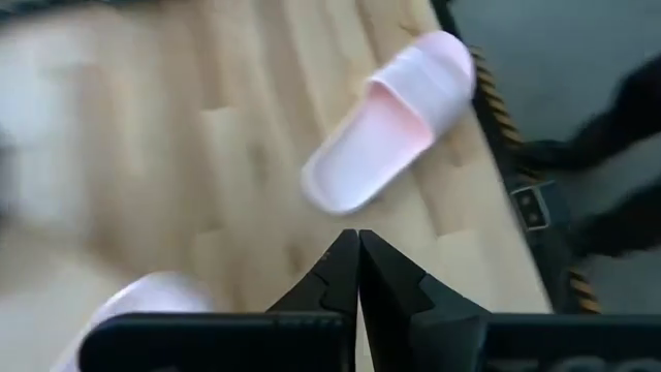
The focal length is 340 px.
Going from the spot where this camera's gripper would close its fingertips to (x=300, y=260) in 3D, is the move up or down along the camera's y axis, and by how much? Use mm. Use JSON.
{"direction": "down", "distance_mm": 61}

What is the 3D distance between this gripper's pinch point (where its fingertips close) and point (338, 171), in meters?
0.26

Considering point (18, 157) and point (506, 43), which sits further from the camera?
point (506, 43)

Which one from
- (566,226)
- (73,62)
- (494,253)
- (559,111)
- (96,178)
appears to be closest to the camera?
(566,226)

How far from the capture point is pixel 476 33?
136.3cm

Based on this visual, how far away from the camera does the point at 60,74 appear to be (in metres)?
0.43

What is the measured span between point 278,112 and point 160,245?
20.6cm

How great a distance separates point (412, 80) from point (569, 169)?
44.62 inches

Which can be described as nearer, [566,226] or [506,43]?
[566,226]

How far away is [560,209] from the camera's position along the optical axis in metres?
0.32

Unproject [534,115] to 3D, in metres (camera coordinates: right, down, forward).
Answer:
(0.777, -0.284, 1.279)

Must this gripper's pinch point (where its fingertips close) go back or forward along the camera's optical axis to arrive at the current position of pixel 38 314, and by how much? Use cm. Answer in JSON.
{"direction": "forward", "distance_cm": 11.3}

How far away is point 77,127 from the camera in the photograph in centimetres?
41.2

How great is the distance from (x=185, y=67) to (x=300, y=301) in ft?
1.45

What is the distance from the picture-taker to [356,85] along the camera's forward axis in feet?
1.35

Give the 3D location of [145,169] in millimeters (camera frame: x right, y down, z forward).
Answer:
(-225, -23, 398)

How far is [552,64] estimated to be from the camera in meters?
1.32

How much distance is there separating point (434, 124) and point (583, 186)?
116.1 centimetres

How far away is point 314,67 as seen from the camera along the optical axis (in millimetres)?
418

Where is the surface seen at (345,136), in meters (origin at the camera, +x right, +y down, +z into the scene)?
(0.014, -0.058, 0.373)

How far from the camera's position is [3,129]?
16.33 inches

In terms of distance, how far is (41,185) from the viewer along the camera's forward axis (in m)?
0.40

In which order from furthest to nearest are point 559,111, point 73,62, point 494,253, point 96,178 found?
point 559,111, point 73,62, point 96,178, point 494,253

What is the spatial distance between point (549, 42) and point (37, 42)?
1613 mm

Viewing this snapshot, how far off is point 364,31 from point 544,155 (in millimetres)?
1010

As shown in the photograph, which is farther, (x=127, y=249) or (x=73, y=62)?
(x=73, y=62)

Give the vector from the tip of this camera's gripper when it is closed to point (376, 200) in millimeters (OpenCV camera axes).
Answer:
(39, -5, 271)
